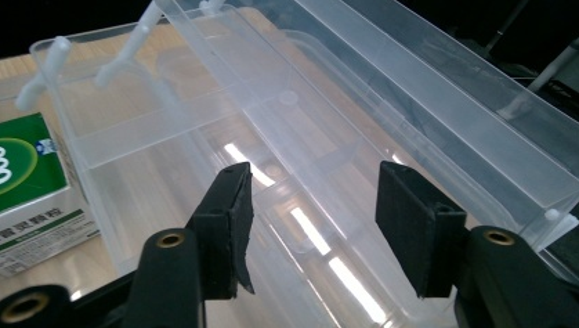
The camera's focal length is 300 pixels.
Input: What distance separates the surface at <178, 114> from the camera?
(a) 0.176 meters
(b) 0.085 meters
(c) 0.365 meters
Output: (c) 0.365 meters
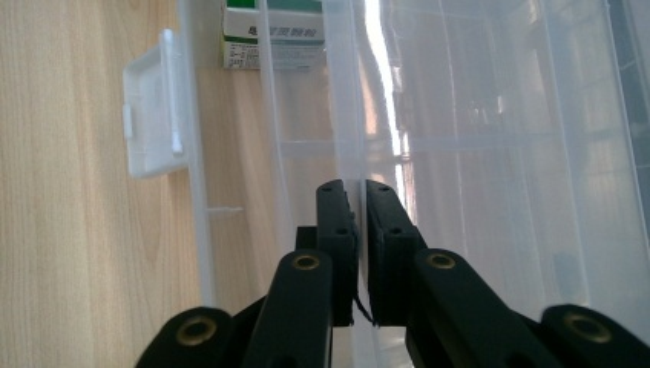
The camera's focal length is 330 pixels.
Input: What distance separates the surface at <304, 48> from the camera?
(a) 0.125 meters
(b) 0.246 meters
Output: (b) 0.246 meters
